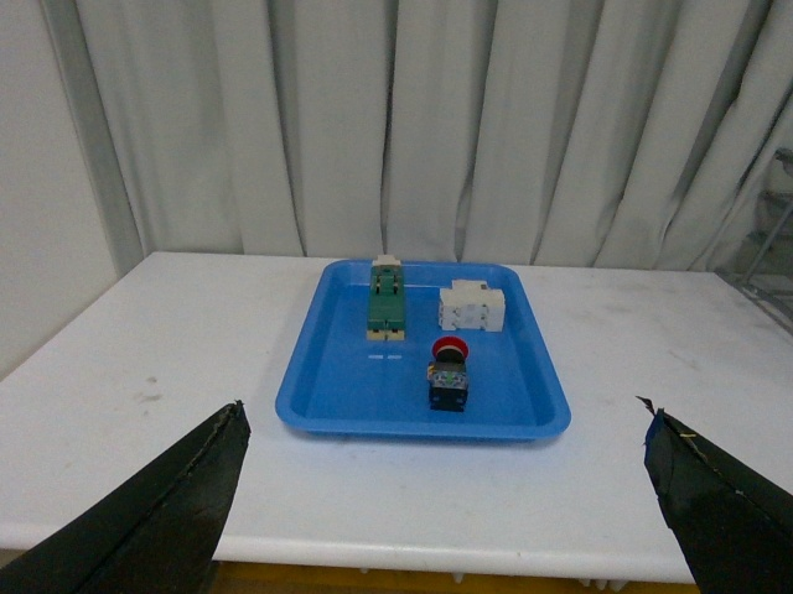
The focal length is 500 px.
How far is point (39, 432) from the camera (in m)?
0.443
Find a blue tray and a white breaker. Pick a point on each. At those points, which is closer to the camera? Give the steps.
Blue tray: at (351, 384), depth ≈ 50.6 cm
White breaker: at (472, 303), depth ≈ 57.8 cm
Comparison: 50.6 < 57.8
Closer to the camera: blue tray
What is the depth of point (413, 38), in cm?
56.2
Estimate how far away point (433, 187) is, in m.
0.670
